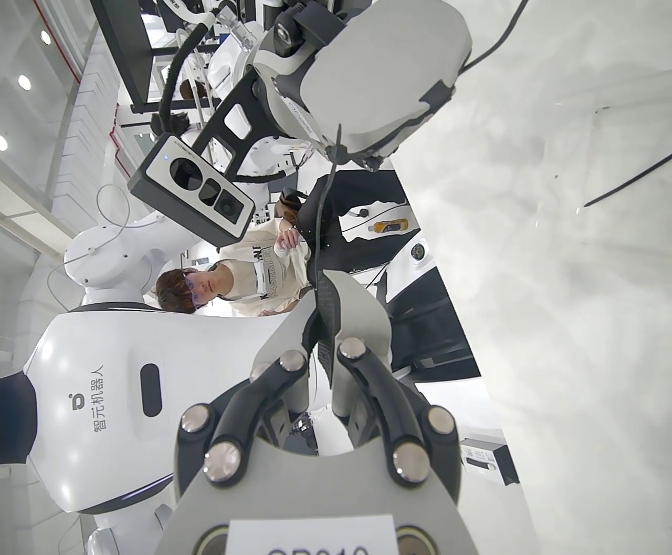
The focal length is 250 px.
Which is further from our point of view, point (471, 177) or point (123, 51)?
point (123, 51)

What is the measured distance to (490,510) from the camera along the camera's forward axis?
1.039m

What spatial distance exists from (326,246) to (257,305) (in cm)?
38.2

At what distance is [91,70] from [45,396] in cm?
579.0

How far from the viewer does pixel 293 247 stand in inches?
43.71

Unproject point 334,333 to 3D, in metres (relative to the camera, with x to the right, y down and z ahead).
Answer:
(0.004, 0.020, 0.093)

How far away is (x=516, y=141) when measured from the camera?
187 mm

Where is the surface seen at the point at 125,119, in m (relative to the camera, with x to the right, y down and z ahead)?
(-3.336, -2.752, 4.033)

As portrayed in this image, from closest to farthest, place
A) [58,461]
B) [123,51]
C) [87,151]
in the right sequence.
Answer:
[58,461] → [123,51] → [87,151]

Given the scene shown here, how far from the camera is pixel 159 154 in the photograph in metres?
0.132

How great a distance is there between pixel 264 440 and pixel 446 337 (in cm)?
81.2

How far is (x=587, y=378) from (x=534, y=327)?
51 millimetres

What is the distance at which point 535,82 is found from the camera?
161 millimetres

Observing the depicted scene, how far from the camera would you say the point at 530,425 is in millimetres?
223

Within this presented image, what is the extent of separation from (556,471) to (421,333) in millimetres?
615

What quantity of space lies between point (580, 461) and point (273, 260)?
1029 mm

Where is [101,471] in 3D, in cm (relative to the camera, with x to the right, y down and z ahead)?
(-27.0, 23.3, 29.1)

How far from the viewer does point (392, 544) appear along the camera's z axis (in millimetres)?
47

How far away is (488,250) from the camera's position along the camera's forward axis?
24.0 centimetres

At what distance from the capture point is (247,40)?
6.54 inches

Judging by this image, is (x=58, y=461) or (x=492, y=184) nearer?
(x=492, y=184)

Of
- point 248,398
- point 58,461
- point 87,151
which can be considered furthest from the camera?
point 87,151
